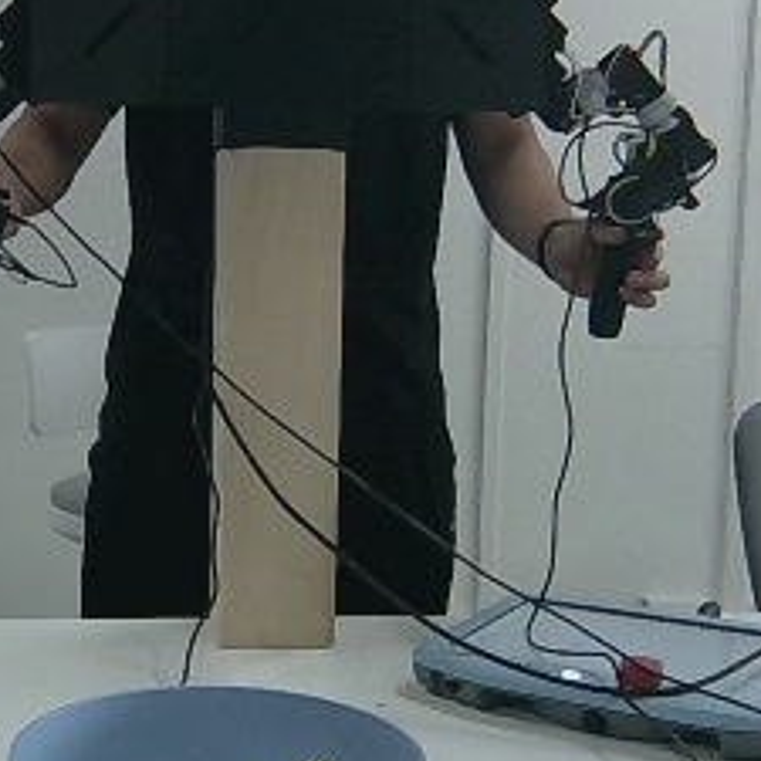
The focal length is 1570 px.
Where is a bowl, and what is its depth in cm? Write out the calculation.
Location: (187, 755)
Edge pixels: (11, 755), (424, 755)
Span in the image = 424 − 11 = 413 px
Physical span ≈ 19.5 cm
Depth = focal length × physical span / span in the image = 1570 × 19.5 / 413 = 74.1 cm
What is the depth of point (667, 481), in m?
2.593
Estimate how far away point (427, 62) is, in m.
1.194
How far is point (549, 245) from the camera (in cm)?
152.7
